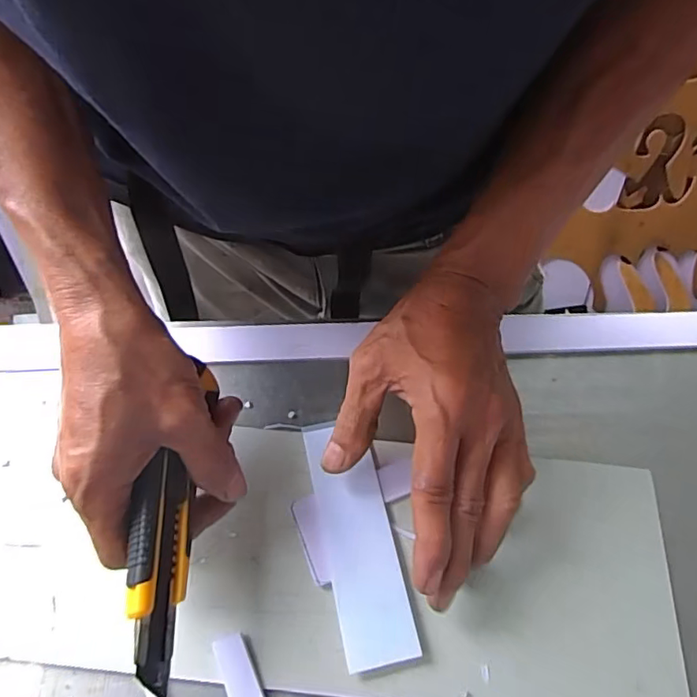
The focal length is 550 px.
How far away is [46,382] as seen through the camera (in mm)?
363

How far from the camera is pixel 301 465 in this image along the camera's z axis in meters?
0.332

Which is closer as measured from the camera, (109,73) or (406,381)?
(109,73)

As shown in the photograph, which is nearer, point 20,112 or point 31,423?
point 20,112

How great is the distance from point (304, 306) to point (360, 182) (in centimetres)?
20.2

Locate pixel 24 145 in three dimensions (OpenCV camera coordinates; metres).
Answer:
(-0.148, -0.093, 0.250)

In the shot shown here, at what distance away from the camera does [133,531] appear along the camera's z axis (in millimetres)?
249

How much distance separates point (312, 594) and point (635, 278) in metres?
1.130

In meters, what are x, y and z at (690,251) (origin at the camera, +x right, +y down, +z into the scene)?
(0.737, -0.210, 1.182)

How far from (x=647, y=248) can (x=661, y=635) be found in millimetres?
1078

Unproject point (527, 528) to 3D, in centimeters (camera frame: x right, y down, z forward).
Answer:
(10.3, 10.4, 31.5)

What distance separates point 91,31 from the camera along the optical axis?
0.195 m

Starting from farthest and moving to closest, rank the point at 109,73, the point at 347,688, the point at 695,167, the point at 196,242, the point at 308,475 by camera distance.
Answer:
the point at 695,167
the point at 196,242
the point at 308,475
the point at 347,688
the point at 109,73

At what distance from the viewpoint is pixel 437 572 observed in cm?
26.0

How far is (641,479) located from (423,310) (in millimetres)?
176

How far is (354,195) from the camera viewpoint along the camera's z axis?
0.928 feet

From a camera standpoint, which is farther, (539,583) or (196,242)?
(196,242)

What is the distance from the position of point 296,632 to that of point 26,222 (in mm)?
242

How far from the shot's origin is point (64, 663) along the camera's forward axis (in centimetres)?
28.7

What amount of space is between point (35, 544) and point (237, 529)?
11.5cm

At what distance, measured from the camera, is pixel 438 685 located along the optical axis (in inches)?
11.08

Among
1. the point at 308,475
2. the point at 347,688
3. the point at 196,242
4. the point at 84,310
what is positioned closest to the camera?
the point at 84,310

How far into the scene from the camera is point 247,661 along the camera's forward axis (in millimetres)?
282
